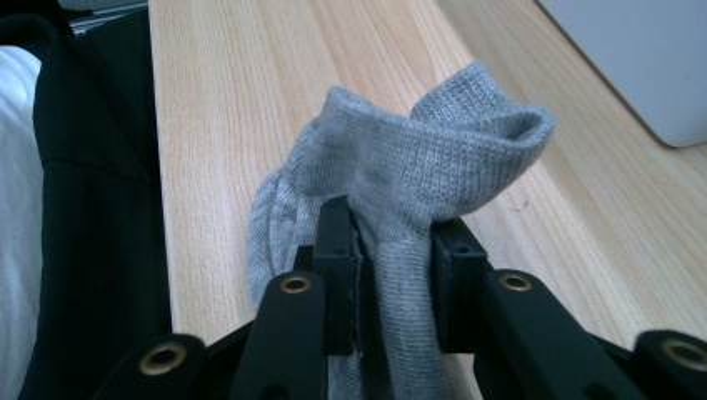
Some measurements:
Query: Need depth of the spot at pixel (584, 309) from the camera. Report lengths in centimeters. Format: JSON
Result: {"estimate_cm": 12.0}
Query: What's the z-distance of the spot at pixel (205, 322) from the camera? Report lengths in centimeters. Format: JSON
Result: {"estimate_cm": 12.0}
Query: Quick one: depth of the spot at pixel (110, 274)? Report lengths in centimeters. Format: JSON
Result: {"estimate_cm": 17.8}
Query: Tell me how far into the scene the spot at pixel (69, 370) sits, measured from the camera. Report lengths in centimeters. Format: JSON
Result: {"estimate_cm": 15.0}
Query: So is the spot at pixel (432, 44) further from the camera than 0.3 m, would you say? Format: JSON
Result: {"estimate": false}
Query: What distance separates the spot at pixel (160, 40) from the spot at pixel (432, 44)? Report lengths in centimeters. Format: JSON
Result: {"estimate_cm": 13.6}
